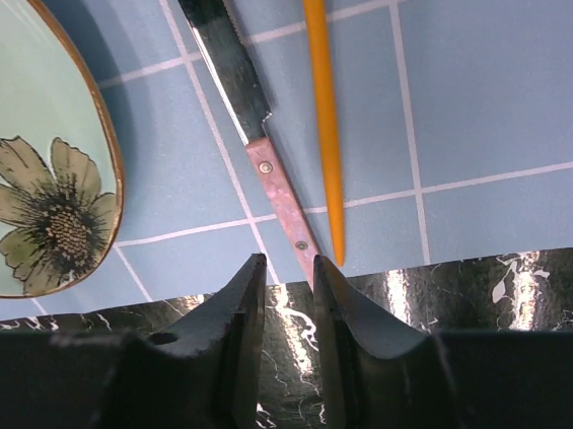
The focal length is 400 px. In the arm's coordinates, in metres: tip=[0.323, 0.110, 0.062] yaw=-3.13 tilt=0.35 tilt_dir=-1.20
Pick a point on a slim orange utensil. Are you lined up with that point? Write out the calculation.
Slim orange utensil: pixel (316, 21)
Spot straight below the gripper: (301, 203)
Offset right in the image ~ 0.007 m
Offset up in the image ~ 0.080 m
Image right, in the arm's axes = (cos(yaw), sin(yaw)) = (cos(-3.13), sin(-3.13)) = (-1.000, -0.012)
Image up, in the arm's axes = (-sin(yaw), cos(yaw)) = (0.012, -1.000)
Move = offset right * image right + offset up * image up = 0.007 * (-1.000, -0.012) + 0.080 * (0.012, -1.000) = (-0.006, -0.080) m
Goal = tip + move = (0.323, 0.110) + (-0.006, -0.080) = (0.317, 0.030) m
Distance to move = sqrt((-0.006)**2 + (-0.080)**2) = 0.080 m
Lined up (within 0.02 m)? 0.080 >= 0.02, so no
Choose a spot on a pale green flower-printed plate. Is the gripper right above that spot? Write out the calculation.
Pale green flower-printed plate: pixel (44, 170)
Spot straight below the gripper: (301, 203)
Offset right in the image ~ -0.123 m
Offset up in the image ~ 0.015 m
Image right, in the arm's axes = (cos(yaw), sin(yaw)) = (cos(-3.13), sin(-3.13)) = (-1.000, -0.012)
Image up, in the arm's axes = (-sin(yaw), cos(yaw)) = (0.012, -1.000)
Move = offset right * image right + offset up * image up = -0.123 * (-1.000, -0.012) + 0.015 * (0.012, -1.000) = (0.123, -0.014) m
Goal = tip + move = (0.323, 0.110) + (0.123, -0.014) = (0.446, 0.096) m
Distance to move = sqrt(0.123**2 + (-0.014)**2) = 0.124 m
Lined up (within 0.02 m)? 0.124 >= 0.02, so no
